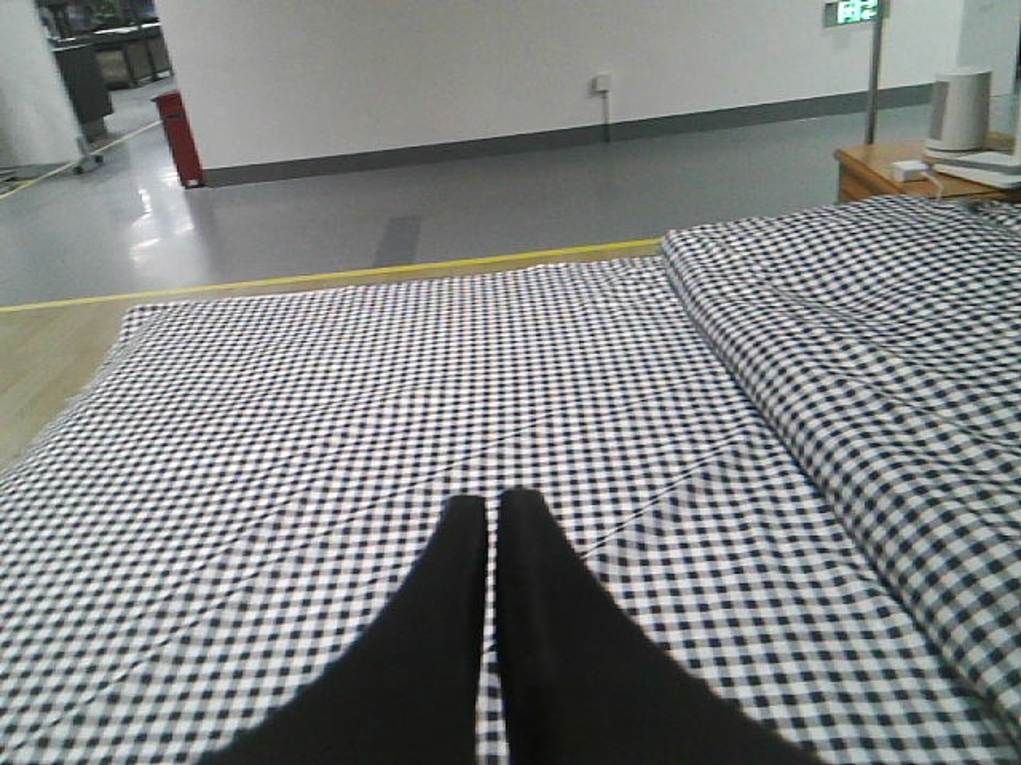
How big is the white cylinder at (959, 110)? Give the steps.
Actual span ≈ 18.1 cm
Edges: (955, 151), (965, 67)
Span in the image = √((965 - 955)² + (151 - 67)²) = 85 px
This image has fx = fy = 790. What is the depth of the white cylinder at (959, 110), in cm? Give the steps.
Depth = focal length · actual span / span in the image = 790 · 18.1 / 85 = 168.2 cm
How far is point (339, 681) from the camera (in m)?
0.072
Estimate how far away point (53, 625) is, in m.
0.775
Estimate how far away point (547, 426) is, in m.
0.997
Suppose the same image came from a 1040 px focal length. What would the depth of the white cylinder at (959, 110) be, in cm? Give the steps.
Depth = focal length · actual span / span in the image = 1040 · 18.1 / 85 = 221.5 cm
